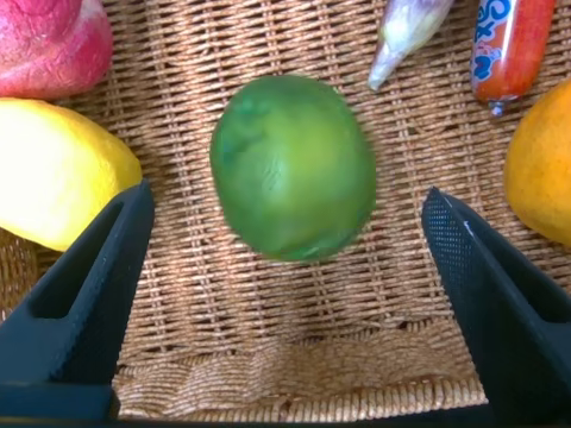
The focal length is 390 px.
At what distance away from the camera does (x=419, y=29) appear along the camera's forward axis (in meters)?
0.170

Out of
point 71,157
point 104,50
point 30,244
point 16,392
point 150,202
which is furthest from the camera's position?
point 30,244

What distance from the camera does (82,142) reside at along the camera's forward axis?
151mm

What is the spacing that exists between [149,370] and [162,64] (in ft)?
0.527

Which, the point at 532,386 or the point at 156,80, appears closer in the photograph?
the point at 532,386

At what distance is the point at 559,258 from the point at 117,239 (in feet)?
0.681

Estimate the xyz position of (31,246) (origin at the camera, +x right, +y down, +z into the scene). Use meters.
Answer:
(-0.134, 0.017, 0.194)

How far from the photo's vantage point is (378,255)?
0.664ft

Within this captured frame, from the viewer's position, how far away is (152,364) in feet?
0.660

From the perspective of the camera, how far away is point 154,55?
7.87 inches

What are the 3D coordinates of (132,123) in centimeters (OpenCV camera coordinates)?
(-8.2, -4.8, 20.1)

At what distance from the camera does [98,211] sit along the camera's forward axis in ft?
0.493

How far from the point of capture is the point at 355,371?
0.160m

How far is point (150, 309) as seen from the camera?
0.203m

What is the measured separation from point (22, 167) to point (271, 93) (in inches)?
4.00

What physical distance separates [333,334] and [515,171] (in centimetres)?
11.4

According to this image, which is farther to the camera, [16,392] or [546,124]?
[546,124]

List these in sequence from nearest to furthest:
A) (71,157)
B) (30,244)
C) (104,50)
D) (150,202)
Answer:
1. (150,202)
2. (71,157)
3. (104,50)
4. (30,244)

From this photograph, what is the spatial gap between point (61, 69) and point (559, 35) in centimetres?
23.4

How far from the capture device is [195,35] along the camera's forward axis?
20.0 centimetres

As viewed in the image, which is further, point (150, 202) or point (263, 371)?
point (263, 371)

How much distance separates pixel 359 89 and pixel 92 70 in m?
0.129

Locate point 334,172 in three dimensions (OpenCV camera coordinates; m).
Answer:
(0.019, -0.016, 0.149)
